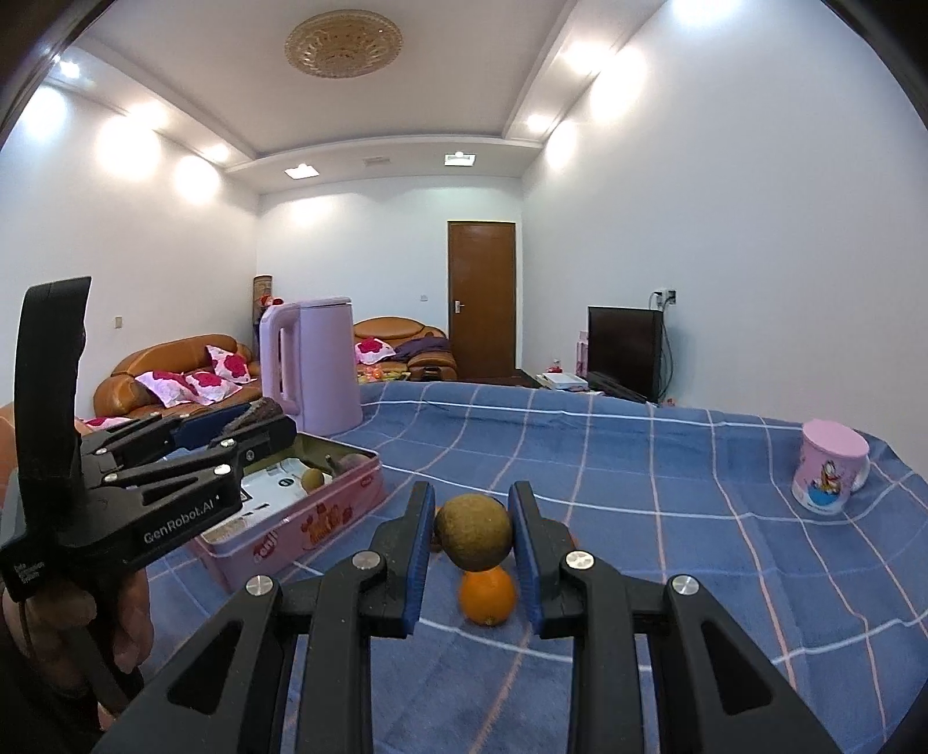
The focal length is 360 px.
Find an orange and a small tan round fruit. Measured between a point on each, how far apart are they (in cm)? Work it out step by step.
Orange: at (488, 593), depth ≈ 19.3 cm
Small tan round fruit: at (471, 525), depth ≈ 10.0 cm
Gap across the image ≈ 8.1 cm
Depth gap = 19.3 − 10.0 = 9.3 cm
Total distance = √(gap across the image² + depth gap²) = √(8.1² + 9.3²) = 12.3 cm
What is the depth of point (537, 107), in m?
2.347
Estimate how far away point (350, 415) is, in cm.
56.5
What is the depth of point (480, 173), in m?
3.983
